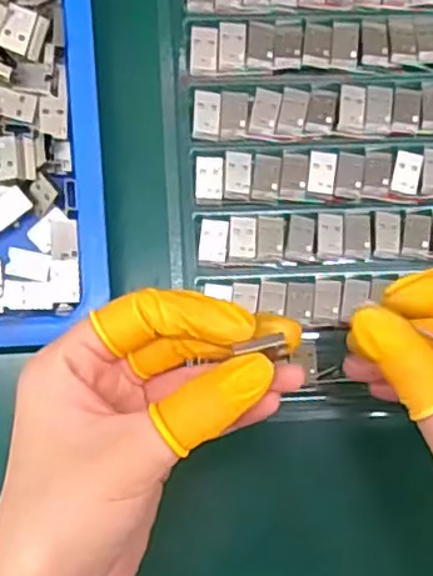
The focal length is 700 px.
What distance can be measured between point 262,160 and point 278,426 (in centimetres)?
12.1

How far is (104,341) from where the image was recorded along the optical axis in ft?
0.808

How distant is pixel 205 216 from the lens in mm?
321

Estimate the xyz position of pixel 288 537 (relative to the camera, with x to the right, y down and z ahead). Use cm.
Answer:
(3.3, 11.7, 31.4)

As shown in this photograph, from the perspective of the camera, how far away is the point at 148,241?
0.335 m

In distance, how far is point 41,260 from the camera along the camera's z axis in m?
0.320

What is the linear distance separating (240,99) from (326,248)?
0.246ft

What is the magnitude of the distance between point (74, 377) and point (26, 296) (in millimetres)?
89

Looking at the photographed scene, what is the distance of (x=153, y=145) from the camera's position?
33.7 cm

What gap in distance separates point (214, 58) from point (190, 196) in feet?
0.200

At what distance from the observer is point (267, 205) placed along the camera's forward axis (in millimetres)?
321

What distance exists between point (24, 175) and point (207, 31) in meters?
0.101

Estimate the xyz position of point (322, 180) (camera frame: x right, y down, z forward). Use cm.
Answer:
(4.7, -4.6, 32.1)

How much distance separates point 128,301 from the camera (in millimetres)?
248

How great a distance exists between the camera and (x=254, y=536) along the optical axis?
31.4 cm

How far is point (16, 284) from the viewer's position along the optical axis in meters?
0.318

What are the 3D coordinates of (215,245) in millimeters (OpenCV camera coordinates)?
(0, -17, 320)

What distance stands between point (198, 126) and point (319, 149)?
0.054m
